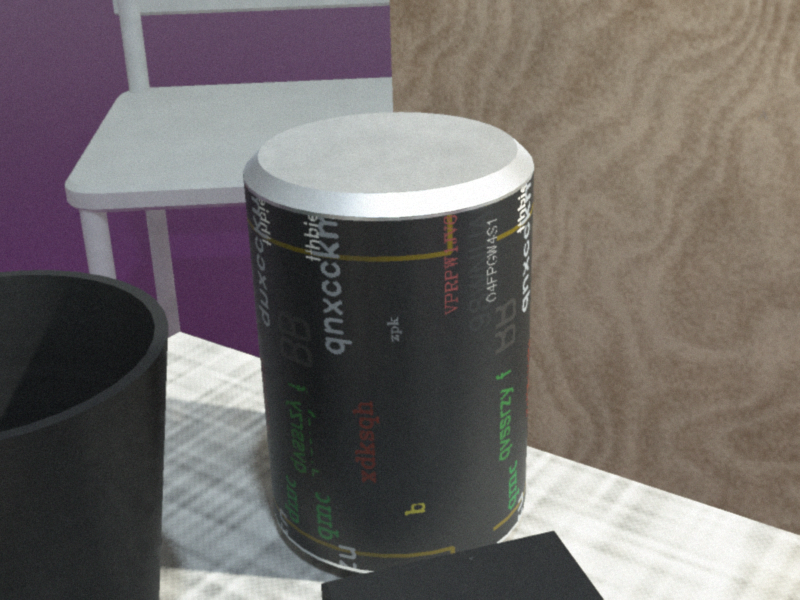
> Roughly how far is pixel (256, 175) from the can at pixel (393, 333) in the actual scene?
about 52mm
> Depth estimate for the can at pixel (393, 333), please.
about 266mm
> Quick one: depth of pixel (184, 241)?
about 2261mm
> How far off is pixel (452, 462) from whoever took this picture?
about 285mm
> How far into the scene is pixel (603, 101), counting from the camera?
about 482mm
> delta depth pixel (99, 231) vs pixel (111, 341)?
about 946mm
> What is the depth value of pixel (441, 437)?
about 280mm
